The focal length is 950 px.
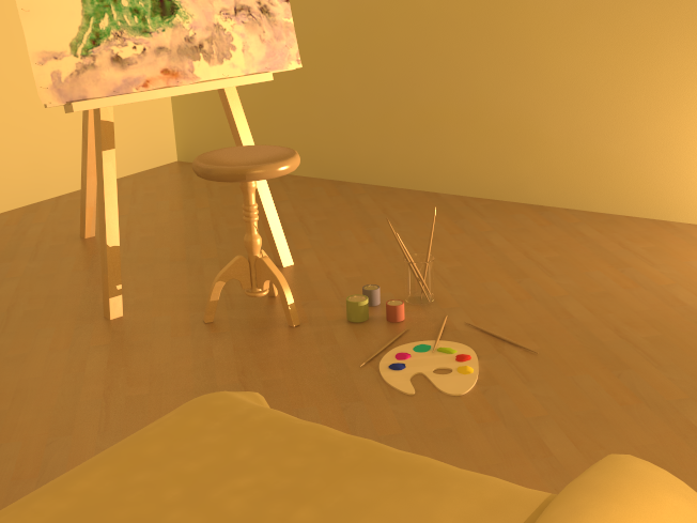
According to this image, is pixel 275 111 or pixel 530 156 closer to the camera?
pixel 530 156

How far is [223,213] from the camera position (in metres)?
4.48

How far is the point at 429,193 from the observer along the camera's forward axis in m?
4.66

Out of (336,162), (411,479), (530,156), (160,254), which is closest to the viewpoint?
(411,479)

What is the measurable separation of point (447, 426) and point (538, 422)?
0.76 feet

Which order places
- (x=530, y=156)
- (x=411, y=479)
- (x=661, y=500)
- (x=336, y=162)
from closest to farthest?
1. (x=661, y=500)
2. (x=411, y=479)
3. (x=530, y=156)
4. (x=336, y=162)

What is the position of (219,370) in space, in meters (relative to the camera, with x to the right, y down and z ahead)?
(-0.38, 0.33, 2.81)

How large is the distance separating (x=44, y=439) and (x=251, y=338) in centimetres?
79

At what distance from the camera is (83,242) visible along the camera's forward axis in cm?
413

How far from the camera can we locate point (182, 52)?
10.9 feet

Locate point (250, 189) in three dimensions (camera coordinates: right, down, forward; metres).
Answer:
(-0.32, -0.23, 3.07)

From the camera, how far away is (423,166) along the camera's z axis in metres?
4.66

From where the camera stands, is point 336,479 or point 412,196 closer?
point 336,479

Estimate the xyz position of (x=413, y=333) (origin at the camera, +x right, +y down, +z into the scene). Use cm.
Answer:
(21, 23, 302)

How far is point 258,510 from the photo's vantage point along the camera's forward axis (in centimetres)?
135

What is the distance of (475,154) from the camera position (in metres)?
4.48

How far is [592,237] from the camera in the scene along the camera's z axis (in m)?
3.87

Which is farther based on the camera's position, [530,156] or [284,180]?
[284,180]

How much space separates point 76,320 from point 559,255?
1823 millimetres

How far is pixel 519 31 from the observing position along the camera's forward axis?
418cm

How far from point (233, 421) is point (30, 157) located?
355cm

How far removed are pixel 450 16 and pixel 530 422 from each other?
245cm

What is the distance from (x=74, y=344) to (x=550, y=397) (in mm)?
1512
